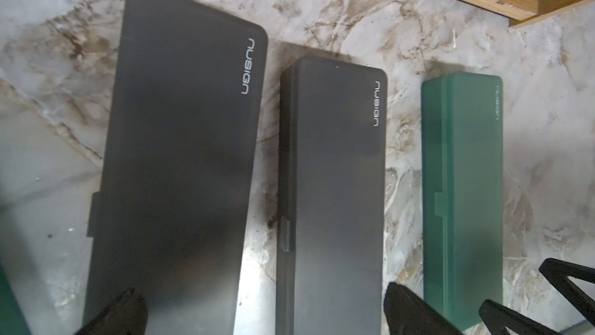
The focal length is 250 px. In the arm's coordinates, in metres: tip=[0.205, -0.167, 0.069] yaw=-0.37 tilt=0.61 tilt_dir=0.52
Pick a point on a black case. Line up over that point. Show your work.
Black case: at (332, 93)
Spot straight below the gripper: (237, 263)
Offset right in the image ≈ 0.059 m
Offset up in the image ≈ 0.086 m
Image right, in the arm's axes = (cos(yaw), sin(yaw)) = (cos(-0.37), sin(-0.37)) = (0.932, -0.362)
Image up, in the arm's axes = (-sin(yaw), cos(yaw)) = (0.362, 0.932)
Move = offset right × image right + offset up × image up = 0.059 × (0.932, -0.362) + 0.086 × (0.362, 0.932) = (0.086, 0.059) m
Goal = tip + move = (0.205, -0.167) + (0.086, 0.059) = (0.291, -0.108) m
Length of the move = √(0.086² + 0.059²) = 0.104 m
Already lined up (within 0.02 m)? 0.104 ≥ 0.02, so no
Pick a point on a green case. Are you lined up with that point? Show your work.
Green case: at (462, 111)
Spot straight below the gripper: (237, 263)
Offset right in the image ≈ 0.183 m
Offset up in the image ≈ 0.084 m
Image right, in the arm's axes = (cos(yaw), sin(yaw)) = (cos(-0.37), sin(-0.37)) = (0.932, -0.362)
Image up, in the arm's axes = (-sin(yaw), cos(yaw)) = (0.362, 0.932)
Move = offset right × image right + offset up × image up = 0.183 × (0.932, -0.362) + 0.084 × (0.362, 0.932) = (0.201, 0.012) m
Goal = tip + move = (0.205, -0.167) + (0.201, 0.012) = (0.406, -0.155) m
Length of the move = √(0.201² + 0.012²) = 0.201 m
Lined up (within 0.02 m)? 0.201 ≥ 0.02, so no
